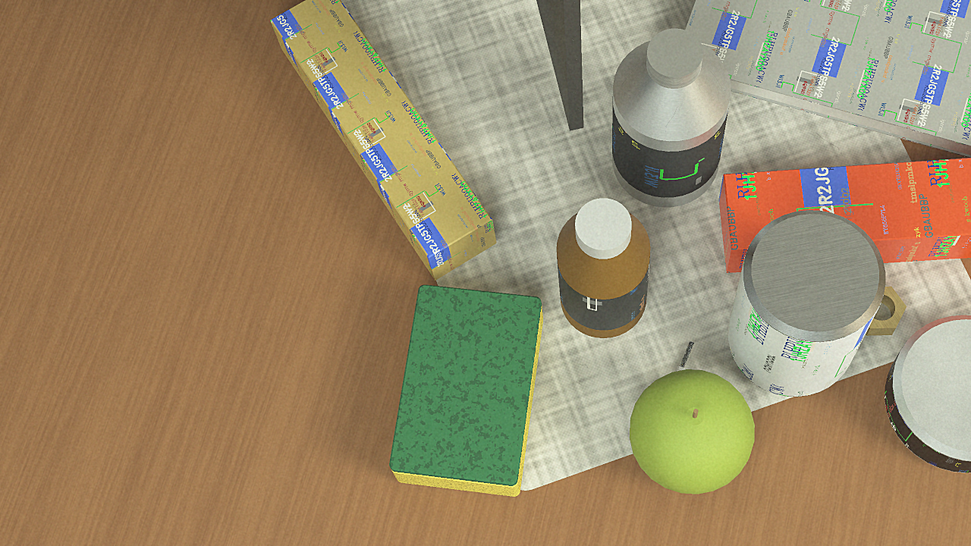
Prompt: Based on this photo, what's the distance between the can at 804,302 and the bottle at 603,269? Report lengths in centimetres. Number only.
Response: 10.8

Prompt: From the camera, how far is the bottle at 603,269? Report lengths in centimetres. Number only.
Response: 81.1

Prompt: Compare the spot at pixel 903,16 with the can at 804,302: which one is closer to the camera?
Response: can at 804,302

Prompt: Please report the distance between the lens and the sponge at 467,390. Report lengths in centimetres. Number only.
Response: 85.5

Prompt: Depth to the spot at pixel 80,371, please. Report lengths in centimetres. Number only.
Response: 91.3

